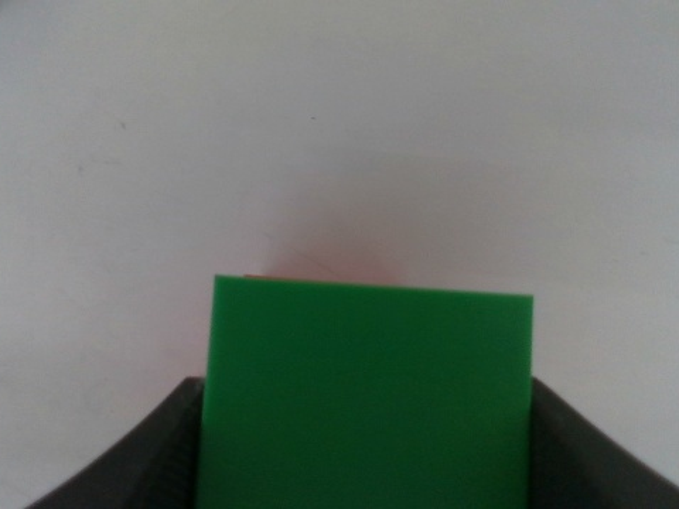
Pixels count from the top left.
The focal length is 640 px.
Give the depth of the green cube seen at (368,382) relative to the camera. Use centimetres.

About 10.1 centimeters.

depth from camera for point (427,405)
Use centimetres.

It's roughly 10.2 centimeters from the lens.

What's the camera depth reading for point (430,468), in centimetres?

Close to 10.0 centimeters.

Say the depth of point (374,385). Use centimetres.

10.1 centimeters, roughly.

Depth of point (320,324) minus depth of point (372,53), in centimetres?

Depth difference is -12.3 centimeters.

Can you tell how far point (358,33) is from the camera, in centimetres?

Around 22.5 centimeters.

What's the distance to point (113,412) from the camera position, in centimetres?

Close to 20.4 centimeters.

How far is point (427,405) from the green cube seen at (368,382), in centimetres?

The distance is about 1.0 centimeters.

